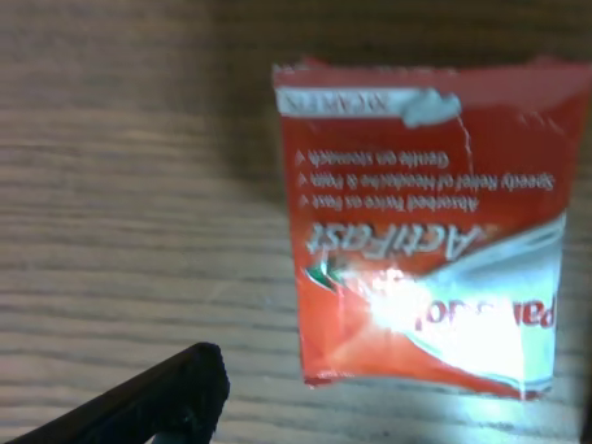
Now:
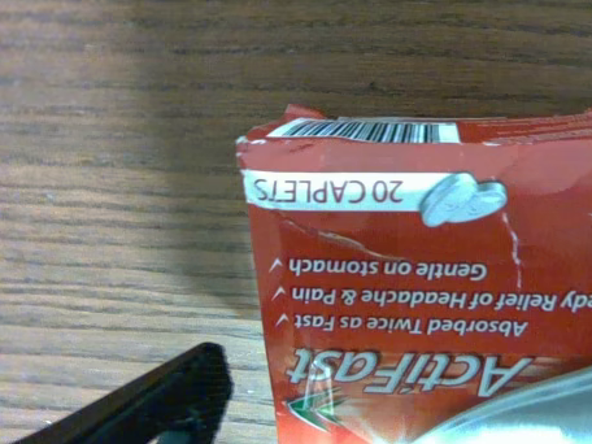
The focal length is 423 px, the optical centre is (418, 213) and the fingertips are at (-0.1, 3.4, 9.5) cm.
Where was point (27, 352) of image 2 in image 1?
[87, 269]
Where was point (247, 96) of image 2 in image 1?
[271, 54]
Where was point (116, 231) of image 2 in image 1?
[164, 164]
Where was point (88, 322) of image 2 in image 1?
[139, 242]
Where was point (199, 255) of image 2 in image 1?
[230, 183]
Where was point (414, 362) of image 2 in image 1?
[398, 232]
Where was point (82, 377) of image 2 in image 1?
[131, 290]
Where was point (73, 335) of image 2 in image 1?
[126, 254]
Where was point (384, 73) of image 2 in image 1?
[376, 34]
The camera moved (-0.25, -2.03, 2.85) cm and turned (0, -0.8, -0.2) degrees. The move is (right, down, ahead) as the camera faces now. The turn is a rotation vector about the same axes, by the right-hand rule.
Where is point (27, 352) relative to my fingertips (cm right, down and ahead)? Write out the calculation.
Match in image 1: (87, 269)
Lens distortion: small
Corrected for the turn = (87, 269) rotated by (0, 0.8, 0.2) degrees = (96, 267)
Disparity in y = 267 − 352 = -85 px
Pixels from centre = 267 − 213 = 54 px
Depth = (focal length × move down − pixels from centre × move ahead) / disparity = (423 × (-2.03) − 54 × 2.85) / (-85) = (-858.69 − 153.9) / (-85) = -1012.59 / (-85) = 11.9 cm
Right of the camera = (x − centre x) × depth / focal length = (27 − 418) × 11.9 / 423 = -11.0 cm
Down from the camera = (y − centre y) × depth / focal length = (352 − 213) × 11.9 / 423 = 3.9 cm
Offset = (right, down, depth) − fingertips = (-11.0, 3.9, 11.9) − (-0.1, 3.4, 9.5) = (-10.9, 0.5, 2.4) cm
Between the fingers? no
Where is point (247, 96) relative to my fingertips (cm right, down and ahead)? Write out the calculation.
Match in image 1: (271, 54)
Lens distortion: small
Corrected for the turn = (271, 54) rotated by (0, 0.8, 0.2) degrees = (278, 54)
Disparity in y = 54 − 96 = -42 px
Pixels from centre = 54 − 213 = -159 px
Depth = (focal length × move down − pixels from centre × move ahead) / disparity = (423 × (-2.03) − (-159) × 2.85) / (-42) = (-858.69 − (-453.15)) / (-42) = -405.54 / (-42) = 9.7 cm
Right of the camera = (x − centre x) × depth / focal length = (247 − 418) × 9.7 / 423 = -3.9 cm
Down from the camera = (y − centre y) × depth / focal length = (96 − 213) × 9.7 / 423 = -2.7 cm
Offset = (right, down, depth) − fingertips = (-3.9, -2.7, 9.7) − (-0.1, 3.4, 9.5) = (-3.8, -6.1, 0.2) cm
Between the fingers? no
